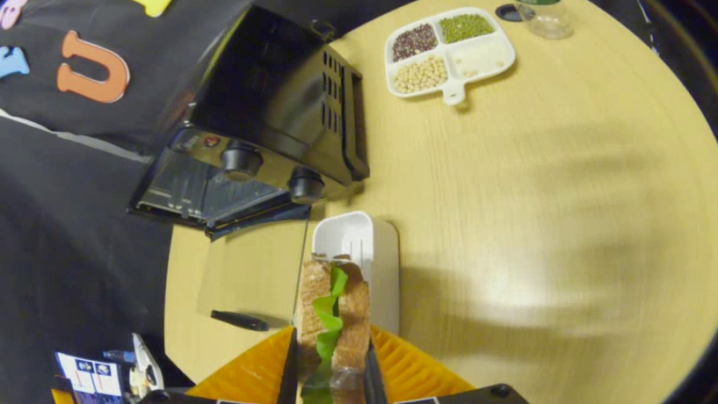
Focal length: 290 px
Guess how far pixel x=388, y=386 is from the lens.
7.8 cm
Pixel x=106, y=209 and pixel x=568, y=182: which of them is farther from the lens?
Pixel x=106, y=209
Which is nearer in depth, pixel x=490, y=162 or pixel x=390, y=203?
Pixel x=490, y=162
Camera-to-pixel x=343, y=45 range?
44.0 cm
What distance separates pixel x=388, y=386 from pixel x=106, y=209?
133.8 cm
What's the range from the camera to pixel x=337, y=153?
27.4 cm
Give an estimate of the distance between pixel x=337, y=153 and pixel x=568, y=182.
21.1 cm
